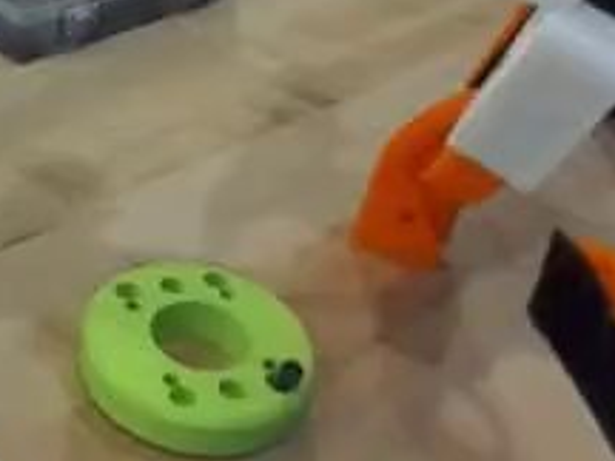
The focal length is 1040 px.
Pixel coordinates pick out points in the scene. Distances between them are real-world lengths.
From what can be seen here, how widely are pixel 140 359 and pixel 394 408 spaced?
10.2 centimetres

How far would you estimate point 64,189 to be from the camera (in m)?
0.472

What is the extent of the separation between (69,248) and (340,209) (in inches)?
5.45

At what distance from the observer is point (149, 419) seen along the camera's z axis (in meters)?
0.357

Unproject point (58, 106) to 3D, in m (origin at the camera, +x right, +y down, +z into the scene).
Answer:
(-0.128, -0.065, 0.528)

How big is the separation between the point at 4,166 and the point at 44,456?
17.6cm

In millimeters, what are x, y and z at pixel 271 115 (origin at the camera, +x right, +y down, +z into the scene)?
(-20, -62, 568)

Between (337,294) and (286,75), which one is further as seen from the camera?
(286,75)

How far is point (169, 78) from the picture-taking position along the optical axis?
1.887ft

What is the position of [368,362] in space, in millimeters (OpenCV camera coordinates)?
(23, 52, 429)

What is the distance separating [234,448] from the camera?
36.5cm

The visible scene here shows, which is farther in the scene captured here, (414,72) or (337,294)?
(414,72)

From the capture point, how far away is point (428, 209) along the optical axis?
0.468 metres

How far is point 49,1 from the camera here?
0.553m

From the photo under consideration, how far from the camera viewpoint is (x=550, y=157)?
36.7cm

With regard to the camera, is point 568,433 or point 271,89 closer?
point 568,433

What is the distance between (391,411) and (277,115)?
211mm

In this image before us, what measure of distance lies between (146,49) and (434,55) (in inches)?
7.12

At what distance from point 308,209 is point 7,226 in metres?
0.146

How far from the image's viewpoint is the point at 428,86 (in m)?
0.634

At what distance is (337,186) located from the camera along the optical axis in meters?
0.525
